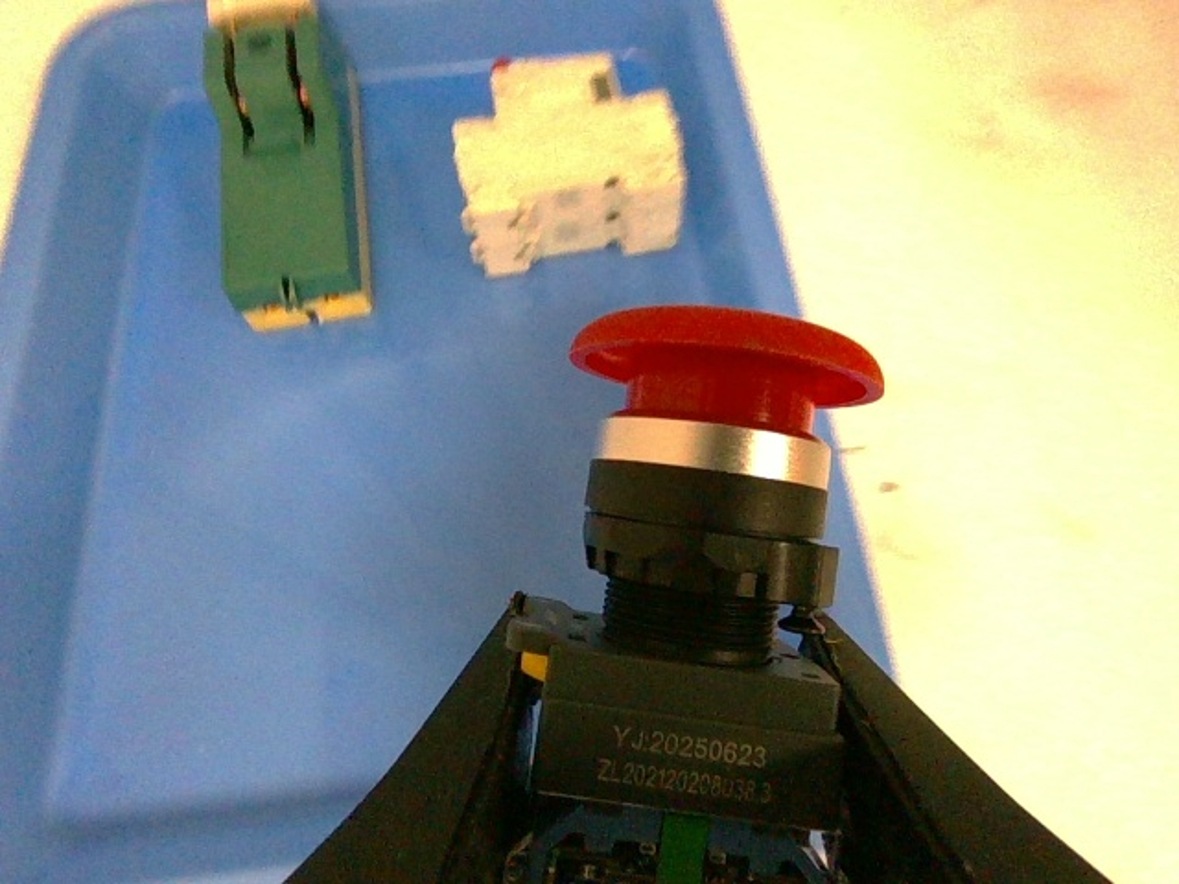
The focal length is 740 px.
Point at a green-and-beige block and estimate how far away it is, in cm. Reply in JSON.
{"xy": [286, 166], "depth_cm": 24.4}
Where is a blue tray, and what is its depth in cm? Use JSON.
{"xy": [166, 608], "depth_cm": 22.4}
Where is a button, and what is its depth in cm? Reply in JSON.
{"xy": [710, 553], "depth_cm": 7.8}
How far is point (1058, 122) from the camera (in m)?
0.312
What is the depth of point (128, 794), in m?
0.203
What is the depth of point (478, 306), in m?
0.263
